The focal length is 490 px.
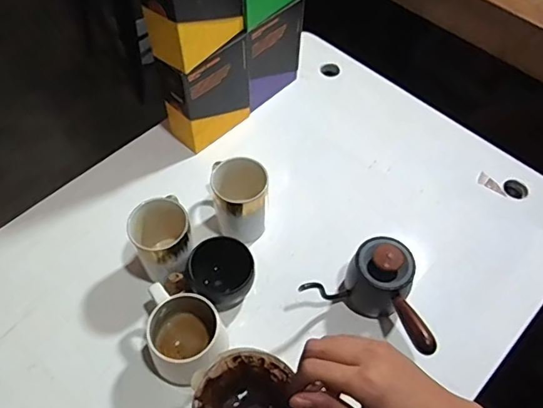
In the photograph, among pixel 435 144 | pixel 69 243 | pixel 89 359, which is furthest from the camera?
pixel 435 144

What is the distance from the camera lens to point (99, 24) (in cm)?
213.4

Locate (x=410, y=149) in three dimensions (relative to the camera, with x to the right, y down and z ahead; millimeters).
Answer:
(215, -84, 762)

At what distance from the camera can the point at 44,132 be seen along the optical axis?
200.0cm

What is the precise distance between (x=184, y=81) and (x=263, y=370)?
383mm

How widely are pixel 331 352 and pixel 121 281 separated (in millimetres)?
372

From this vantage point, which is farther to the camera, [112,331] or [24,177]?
[24,177]

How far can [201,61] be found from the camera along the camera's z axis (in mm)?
640

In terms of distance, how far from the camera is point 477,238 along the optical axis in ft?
2.325

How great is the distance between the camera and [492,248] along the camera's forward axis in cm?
69.9

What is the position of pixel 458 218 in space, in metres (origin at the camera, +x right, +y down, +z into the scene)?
(0.274, 0.021, 0.722)

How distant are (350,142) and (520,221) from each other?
27.2 centimetres

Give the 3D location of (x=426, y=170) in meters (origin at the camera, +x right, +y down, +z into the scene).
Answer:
(0.234, -0.051, 0.745)

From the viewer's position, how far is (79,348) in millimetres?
604

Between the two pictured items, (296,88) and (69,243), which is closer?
(69,243)

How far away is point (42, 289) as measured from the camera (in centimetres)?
64.2

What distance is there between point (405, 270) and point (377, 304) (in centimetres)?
7.4

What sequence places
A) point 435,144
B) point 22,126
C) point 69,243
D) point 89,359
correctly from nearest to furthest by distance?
1. point 89,359
2. point 69,243
3. point 435,144
4. point 22,126

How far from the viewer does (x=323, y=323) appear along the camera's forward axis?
61.2cm

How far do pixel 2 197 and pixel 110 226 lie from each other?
1573 millimetres

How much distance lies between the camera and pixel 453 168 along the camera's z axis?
0.753m

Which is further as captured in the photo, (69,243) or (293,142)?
(293,142)

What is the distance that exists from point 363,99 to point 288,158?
173 millimetres
